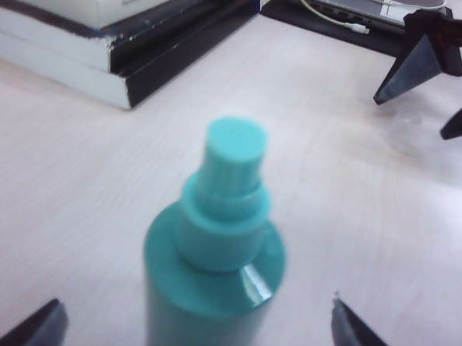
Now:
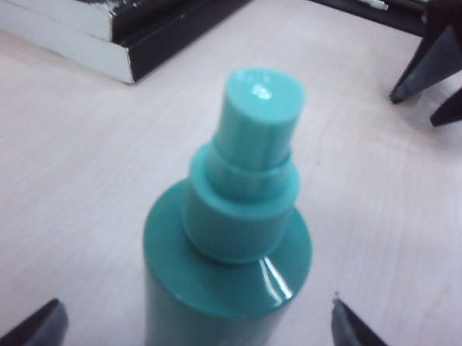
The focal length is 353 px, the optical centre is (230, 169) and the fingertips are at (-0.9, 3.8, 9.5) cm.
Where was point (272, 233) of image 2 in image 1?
[248, 246]
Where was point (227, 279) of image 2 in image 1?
[212, 285]
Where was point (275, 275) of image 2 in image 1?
[253, 281]
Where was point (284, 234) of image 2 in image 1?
[261, 247]
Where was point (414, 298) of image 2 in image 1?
[392, 300]
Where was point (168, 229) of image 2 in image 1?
[164, 244]
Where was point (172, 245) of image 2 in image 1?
[167, 258]
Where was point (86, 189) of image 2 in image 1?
[88, 209]
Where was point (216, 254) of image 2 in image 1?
[203, 264]
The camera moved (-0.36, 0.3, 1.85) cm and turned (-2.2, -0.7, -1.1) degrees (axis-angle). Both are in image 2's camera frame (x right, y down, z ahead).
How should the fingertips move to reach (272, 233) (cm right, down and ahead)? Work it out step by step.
Same point in image 1: (248, 246)
Lens distortion: small
Corrected for the turn = (248, 246) rotated by (2.2, 0.7, 1.1) degrees = (251, 232)
Parallax in x = 251 - 272 = -21 px
Pixels from centre = 251 - 230 = 21 px
Depth = (focal length · move right - pixels from centre · move ahead) / parallax = (353 · (-0.36) - 21 · 1.85) / (-21) = (-127.08 - 38.85) / (-21) = -165.93 / (-21) = 7.9 cm
Right of the camera = (x - centre x) · depth / focal length = (272 - 230) · 7.9 / 353 = 0.9 cm
Down from the camera = (y - centre y) · depth / focal length = (233 - 169) · 7.9 / 353 = 1.4 cm
From the fingertips = (right, down, depth) - fingertips = (0.9, 1.4, 7.9) - (-0.9, 3.8, 9.5) = (1.8, -2.4, -1.6) cm
If I closed now, would that point be between the fingertips? no
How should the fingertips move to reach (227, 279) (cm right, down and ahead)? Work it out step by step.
Same point in image 1: (212, 285)
Lens distortion: small, but there's too little parallax to triangulate reliably
Depth ≈ 8.2 cm
Right of the camera = (x - centre x) · depth / focal length = (227 - 230) · 8.2 / 353 = -0.1 cm
Down from the camera = (y - centre y) · depth / focal length = (279 - 169) · 8.2 / 353 = 2.6 cm
From the fingertips = (right, down, depth) - fingertips = (-0.1, 2.6, 8.2) - (-0.9, 3.8, 9.5) = (0.8, -1.2, -1.3) cm
If I closed now, would that point be between the fingertips? maybe
